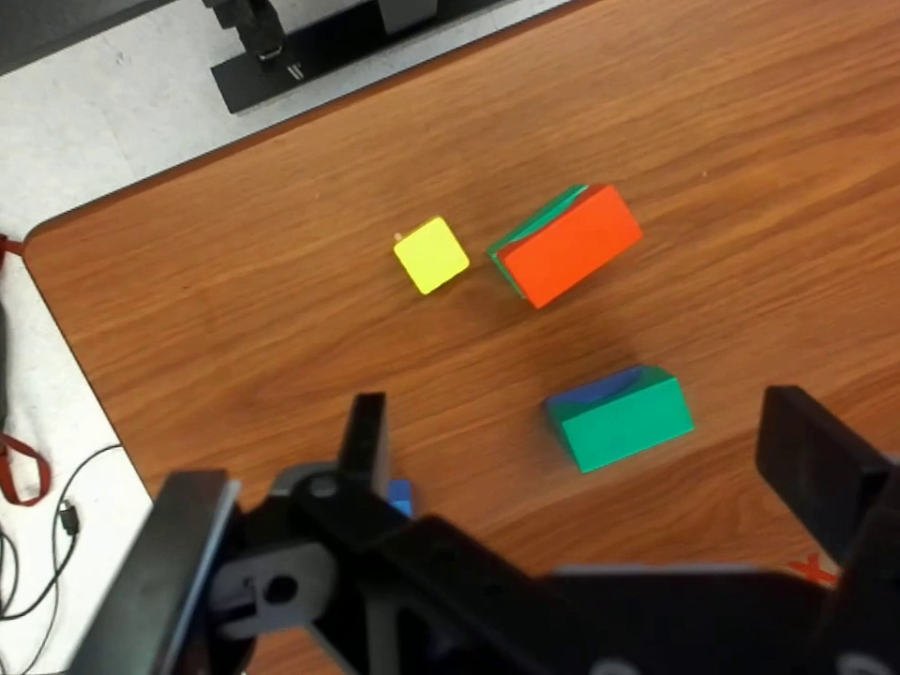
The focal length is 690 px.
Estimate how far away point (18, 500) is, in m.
1.18
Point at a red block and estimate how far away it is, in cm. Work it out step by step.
Pixel: (572, 246)
Opposite edges: (516, 282), (625, 206)
Span in pixels = √((625 - 516)² + (282 - 206)²) = 133 px
Real span ≈ 6.0 cm
Depth = focal length · real span / span in pixels = 690 · 6.0 / 133 = 31.1 cm
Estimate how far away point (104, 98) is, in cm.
103.5
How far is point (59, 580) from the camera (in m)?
1.24
